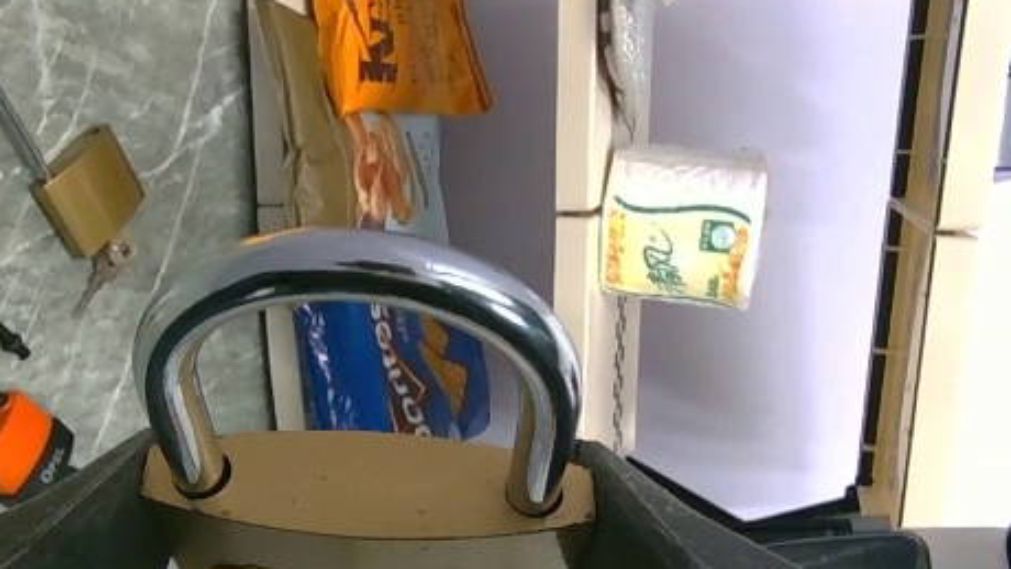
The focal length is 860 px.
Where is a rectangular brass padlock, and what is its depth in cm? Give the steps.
Location: (91, 198)
Endpoints: (64, 149), (117, 235)
Size in pixels = √((117 - 64)² + (235 - 149)²) = 101 px
True size ≈ 5.0 cm
Depth = focal length × true size / size in pixels = 860 × 5.0 / 101 = 42.6 cm
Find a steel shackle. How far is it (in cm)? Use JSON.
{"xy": [291, 266], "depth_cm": 9.1}
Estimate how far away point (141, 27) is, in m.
0.478
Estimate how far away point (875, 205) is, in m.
0.760
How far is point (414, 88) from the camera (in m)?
0.661
